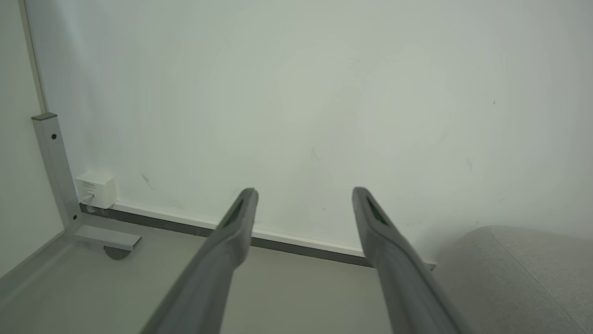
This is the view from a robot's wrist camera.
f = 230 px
please estimate depth for point [83, 286]
Roughly is fine. Reply in plain English.
Answer: Along the camera's viewing axis, point [83, 286] is 541 millimetres out.
the depth at point [502, 61]? Roughly is fine. Reply in plain English.
Answer: Point [502, 61] appears at a camera distance of 526 millimetres.
How far does the camera sit from point [60, 169]? Roughly is fine. Reply in plain English.
Answer: Relative to the camera, point [60, 169] sits at a depth of 523 millimetres.
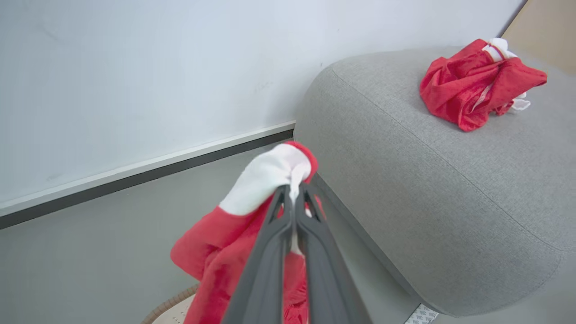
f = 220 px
please estimate depth for point [402, 69]
Roughly is fine. Reply in plain English.
Answer: Along the camera's viewing axis, point [402, 69] is 450 millimetres out.
the depth at point [283, 75]? Roughly is fine. Reply in plain English.
Answer: Point [283, 75] appears at a camera distance of 596 millimetres.
How far does the camera sit from point [394, 74]? Roughly is fine. Reply in plain English.
Answer: Relative to the camera, point [394, 74] sits at a depth of 439 millimetres.
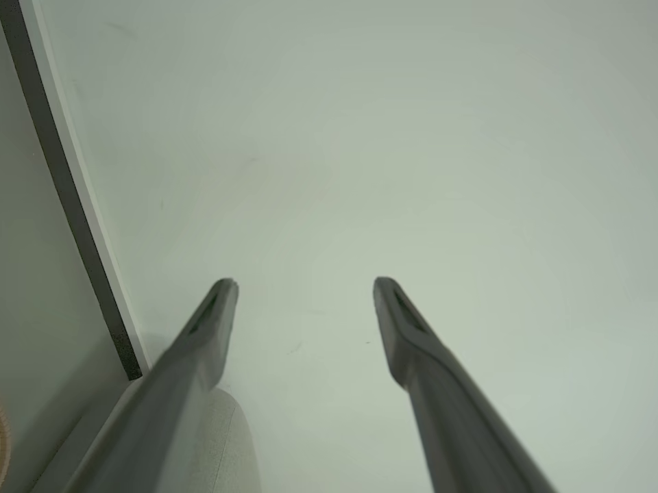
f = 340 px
please estimate depth for point [631, 114]
Roughly is fine. Reply in plain English.
Answer: Along the camera's viewing axis, point [631, 114] is 554 millimetres out.
the depth at point [68, 240]? Roughly is fine. Reply in plain English.
Answer: Point [68, 240] appears at a camera distance of 605 millimetres.
How far does the camera sit from point [370, 341]? Roughly is fine. Reply in plain English.
Answer: Relative to the camera, point [370, 341] sits at a depth of 760 millimetres.
